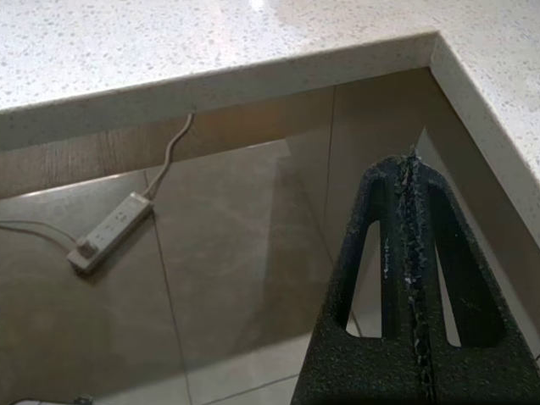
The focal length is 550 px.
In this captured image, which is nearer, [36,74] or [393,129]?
[36,74]

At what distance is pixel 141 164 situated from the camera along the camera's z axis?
139.5 centimetres

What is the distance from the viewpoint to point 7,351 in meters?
1.150

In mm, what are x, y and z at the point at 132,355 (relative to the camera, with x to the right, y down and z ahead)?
(-271, 308, 1140)

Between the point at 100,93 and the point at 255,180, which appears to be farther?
the point at 255,180

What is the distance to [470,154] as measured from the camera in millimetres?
425

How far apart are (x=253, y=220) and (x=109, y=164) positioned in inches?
15.01

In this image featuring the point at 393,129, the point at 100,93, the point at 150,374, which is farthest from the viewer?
the point at 150,374

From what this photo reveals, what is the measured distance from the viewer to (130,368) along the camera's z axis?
1125mm

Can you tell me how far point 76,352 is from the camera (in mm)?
1146

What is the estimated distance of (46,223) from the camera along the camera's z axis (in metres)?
1.308

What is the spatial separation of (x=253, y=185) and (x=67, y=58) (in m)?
0.980

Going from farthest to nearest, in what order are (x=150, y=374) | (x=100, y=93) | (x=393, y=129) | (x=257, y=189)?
(x=257, y=189) > (x=150, y=374) > (x=393, y=129) > (x=100, y=93)

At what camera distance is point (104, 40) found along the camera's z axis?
402mm

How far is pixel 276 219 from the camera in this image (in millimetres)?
1310

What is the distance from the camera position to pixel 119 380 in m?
1.112

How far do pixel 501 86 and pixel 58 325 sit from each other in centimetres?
105.5

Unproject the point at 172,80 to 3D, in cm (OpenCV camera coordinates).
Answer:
(-6.4, -8.1, 37.7)

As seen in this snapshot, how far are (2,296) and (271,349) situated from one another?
57.0cm

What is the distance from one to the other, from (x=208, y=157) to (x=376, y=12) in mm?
1027

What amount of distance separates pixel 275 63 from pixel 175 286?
0.903 meters

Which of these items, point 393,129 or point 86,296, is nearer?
point 393,129

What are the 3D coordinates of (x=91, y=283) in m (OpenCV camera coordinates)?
(-0.376, 0.174, 1.228)
